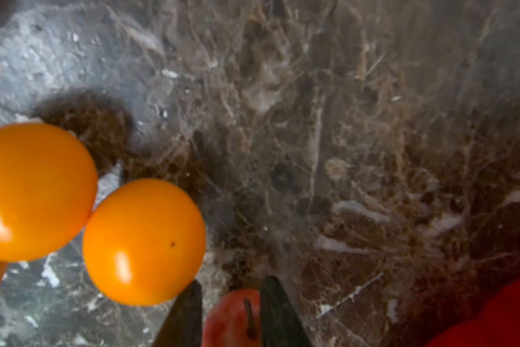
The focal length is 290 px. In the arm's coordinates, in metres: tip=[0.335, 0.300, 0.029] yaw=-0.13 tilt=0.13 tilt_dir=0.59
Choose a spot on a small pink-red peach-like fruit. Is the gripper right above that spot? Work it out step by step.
Small pink-red peach-like fruit: at (227, 337)
Going straight down, the gripper lands at: (227, 255)
Error right in the picture ≈ -0.002 m
Error up in the picture ≈ -0.008 m
Picture right, in the arm's axes = (cos(yaw), sin(yaw)) = (cos(-0.13), sin(-0.13)) = (0.992, -0.130)
Picture up, in the arm's axes = (-sin(yaw), cos(yaw)) = (0.130, 0.992)
Move = error right × picture right + error up × picture up = -0.002 × (0.992, -0.130) + (-0.008) × (0.130, 0.992) = (-0.003, -0.008) m
Target = tip + move = (0.335, 0.300) + (-0.003, -0.008) = (0.332, 0.292) m
Distance to move = √((-0.003)² + (-0.008)²) = 0.009 m
Lined up (within 0.02 m)? 0.009 < 0.02, so yes
